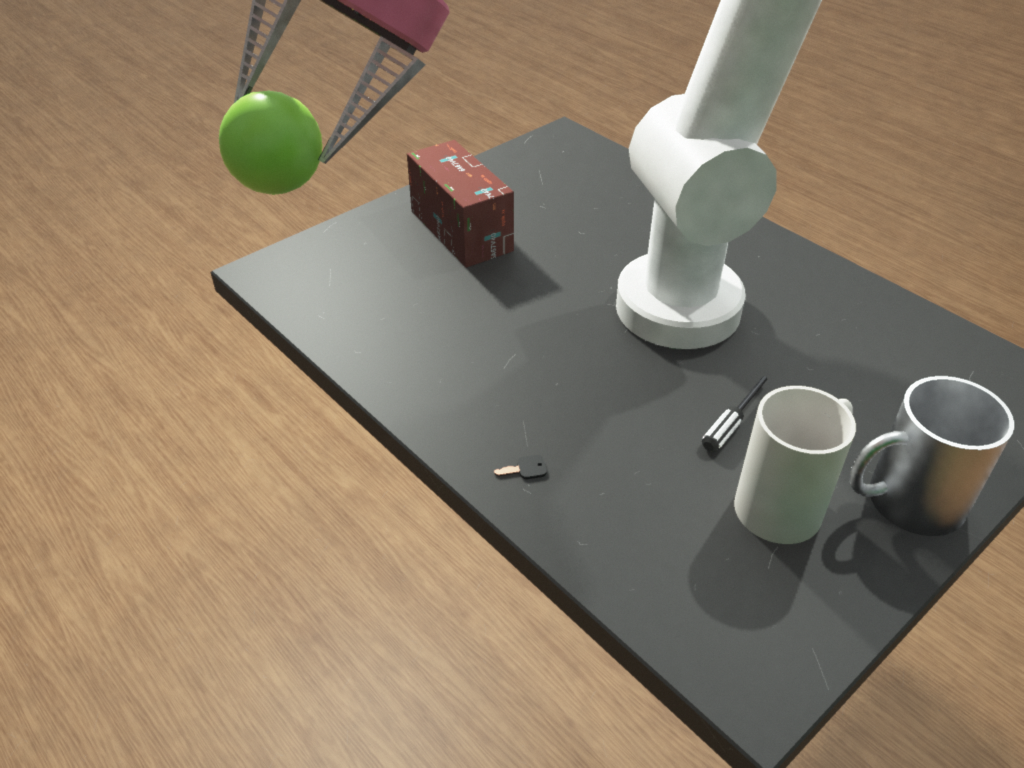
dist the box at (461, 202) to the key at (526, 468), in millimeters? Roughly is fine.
322 millimeters

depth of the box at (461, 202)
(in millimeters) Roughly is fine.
972 millimeters

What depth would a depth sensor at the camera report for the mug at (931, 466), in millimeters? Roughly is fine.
704 millimeters

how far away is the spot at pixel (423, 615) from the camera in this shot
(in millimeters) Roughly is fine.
1745 millimeters

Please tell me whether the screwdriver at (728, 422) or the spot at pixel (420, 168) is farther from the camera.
the spot at pixel (420, 168)

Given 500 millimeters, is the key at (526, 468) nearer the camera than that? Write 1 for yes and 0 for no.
0

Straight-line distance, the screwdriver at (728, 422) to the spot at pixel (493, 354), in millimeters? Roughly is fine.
239 millimeters

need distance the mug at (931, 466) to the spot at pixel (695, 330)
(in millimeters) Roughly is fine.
266 millimeters

